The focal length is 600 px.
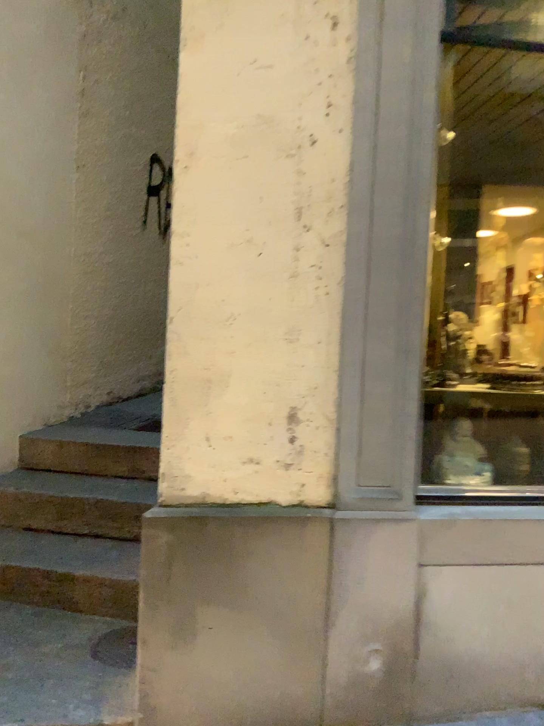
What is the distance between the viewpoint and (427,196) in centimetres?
177

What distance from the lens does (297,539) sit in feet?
5.73

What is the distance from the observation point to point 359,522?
5.79 feet

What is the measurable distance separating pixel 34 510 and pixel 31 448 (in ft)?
1.29

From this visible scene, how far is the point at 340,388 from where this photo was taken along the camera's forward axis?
5.81 ft

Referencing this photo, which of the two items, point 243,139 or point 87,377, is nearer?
point 243,139

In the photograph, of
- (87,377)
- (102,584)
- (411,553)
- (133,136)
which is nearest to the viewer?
(411,553)

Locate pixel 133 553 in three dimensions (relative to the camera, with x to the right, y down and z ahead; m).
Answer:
(-0.58, 0.84, 2.55)

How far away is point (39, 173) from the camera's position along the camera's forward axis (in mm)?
3062

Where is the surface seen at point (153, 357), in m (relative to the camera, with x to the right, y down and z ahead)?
(-0.87, 0.02, 4.44)

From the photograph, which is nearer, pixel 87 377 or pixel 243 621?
pixel 243 621

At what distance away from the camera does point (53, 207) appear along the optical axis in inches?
125

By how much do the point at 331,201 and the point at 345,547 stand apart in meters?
1.01

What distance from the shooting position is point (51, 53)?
3.06 metres

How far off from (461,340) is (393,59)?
0.98 metres

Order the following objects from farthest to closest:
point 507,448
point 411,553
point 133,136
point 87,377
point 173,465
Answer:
1. point 133,136
2. point 87,377
3. point 507,448
4. point 411,553
5. point 173,465

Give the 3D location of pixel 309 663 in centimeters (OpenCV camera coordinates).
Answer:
(11, 90, 176)

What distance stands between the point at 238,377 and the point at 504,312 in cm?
148

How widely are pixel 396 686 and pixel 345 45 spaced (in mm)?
1880

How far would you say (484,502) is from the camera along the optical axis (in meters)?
1.86

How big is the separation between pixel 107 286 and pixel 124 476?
1333mm

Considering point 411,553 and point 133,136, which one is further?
point 133,136

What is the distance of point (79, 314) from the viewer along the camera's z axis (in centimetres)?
348
